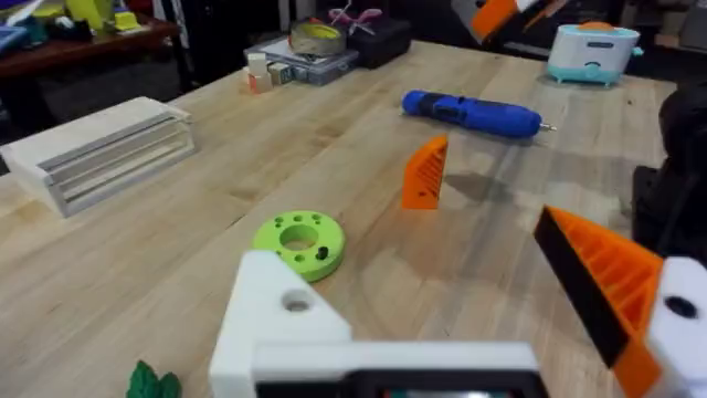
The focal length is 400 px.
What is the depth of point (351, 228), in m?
0.432
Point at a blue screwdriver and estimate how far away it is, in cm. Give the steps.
Location: (509, 121)
Endpoints: (402, 103), (555, 128)
Size in pixels = sqrt((555 - 402)**2 + (128 - 103)**2) = 155 px
Actual size ~ 23.5 cm
Depth = focal length * actual size / size in pixels = 400 * 23.5 / 155 = 60.6 cm
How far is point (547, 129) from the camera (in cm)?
61.2
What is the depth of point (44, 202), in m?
0.456
